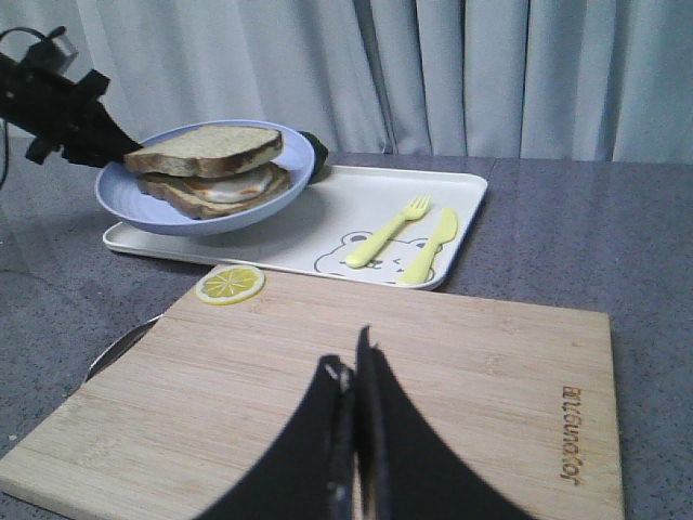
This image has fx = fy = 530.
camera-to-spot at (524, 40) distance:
0.650 meters
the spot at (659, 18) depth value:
0.587 meters
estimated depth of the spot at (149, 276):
0.515 meters
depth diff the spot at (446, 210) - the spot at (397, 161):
-0.172 meters
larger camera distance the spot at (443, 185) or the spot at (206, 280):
the spot at (443, 185)
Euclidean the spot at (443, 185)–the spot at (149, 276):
0.348 meters
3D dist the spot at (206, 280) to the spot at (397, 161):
0.378 meters
